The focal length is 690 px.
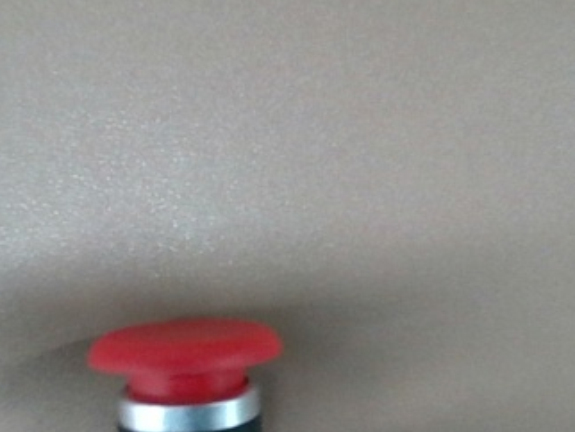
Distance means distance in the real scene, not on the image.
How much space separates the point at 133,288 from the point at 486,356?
0.285 ft

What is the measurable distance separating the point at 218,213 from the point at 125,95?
35 millimetres

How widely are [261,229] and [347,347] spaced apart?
3.5 centimetres

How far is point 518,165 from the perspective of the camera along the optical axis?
176 mm

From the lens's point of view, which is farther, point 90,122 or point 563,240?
point 563,240

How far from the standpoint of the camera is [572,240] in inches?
6.99

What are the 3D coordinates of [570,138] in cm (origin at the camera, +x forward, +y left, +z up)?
(17.9, -7.0, 1.9)

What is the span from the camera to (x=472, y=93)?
17.5cm

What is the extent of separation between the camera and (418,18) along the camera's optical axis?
17.3cm

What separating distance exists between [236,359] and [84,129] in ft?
0.210

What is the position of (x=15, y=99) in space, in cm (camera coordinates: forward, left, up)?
(15.4, 6.2, 2.7)

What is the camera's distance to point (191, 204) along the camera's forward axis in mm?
160

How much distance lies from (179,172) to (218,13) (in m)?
0.039

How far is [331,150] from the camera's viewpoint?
0.167 meters

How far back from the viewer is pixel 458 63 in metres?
0.175

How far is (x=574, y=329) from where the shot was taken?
17.6cm

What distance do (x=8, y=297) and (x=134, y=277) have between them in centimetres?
2.9

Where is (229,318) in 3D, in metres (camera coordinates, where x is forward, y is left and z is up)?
(0.159, 0.014, -0.024)

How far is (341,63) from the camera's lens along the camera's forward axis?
0.169m

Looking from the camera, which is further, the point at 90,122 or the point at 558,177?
the point at 558,177
